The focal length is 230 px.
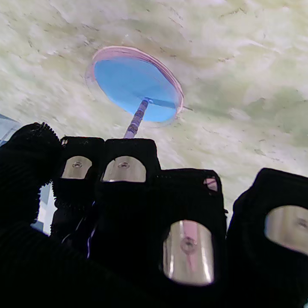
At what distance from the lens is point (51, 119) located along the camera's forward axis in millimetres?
382

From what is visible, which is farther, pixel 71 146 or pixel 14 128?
pixel 14 128

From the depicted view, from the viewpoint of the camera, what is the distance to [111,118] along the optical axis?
0.29 meters

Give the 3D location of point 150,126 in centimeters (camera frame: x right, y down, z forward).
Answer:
(-0.4, -3.2, 26.4)

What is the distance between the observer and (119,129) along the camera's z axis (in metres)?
0.30

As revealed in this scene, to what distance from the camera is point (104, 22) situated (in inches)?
6.24

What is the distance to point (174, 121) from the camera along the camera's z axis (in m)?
0.24

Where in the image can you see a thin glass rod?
(137, 121)

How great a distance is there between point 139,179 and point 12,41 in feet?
0.77

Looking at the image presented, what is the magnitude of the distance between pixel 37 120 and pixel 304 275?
45.0cm

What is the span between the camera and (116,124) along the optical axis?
0.966 ft

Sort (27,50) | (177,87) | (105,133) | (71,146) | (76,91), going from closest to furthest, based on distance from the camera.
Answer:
(71,146)
(177,87)
(27,50)
(76,91)
(105,133)

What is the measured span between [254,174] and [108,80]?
0.607 feet

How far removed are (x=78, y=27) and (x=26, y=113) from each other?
0.30 metres

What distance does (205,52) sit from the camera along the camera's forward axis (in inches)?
5.95

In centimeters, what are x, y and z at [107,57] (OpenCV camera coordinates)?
(-3.8, -7.8, 18.7)

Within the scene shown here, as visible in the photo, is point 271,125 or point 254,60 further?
point 271,125

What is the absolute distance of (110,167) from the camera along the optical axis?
77 mm
